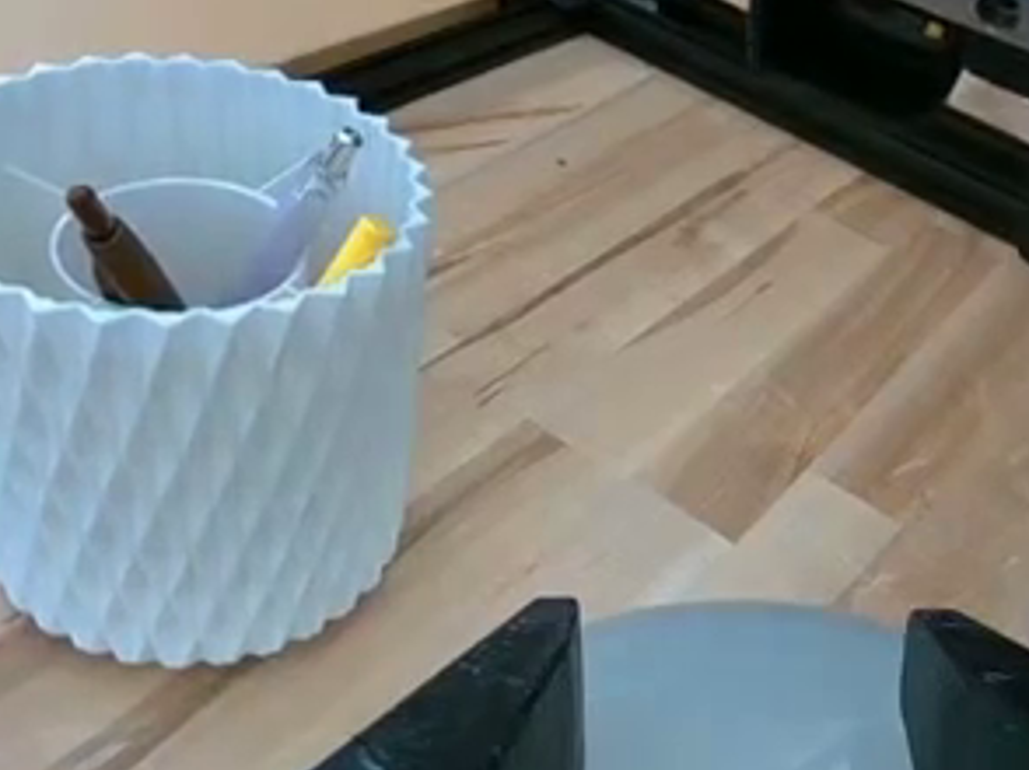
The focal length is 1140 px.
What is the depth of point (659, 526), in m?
0.376
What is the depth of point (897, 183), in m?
0.572
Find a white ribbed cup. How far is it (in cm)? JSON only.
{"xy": [166, 351], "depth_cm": 22.7}
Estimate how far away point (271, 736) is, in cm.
29.7
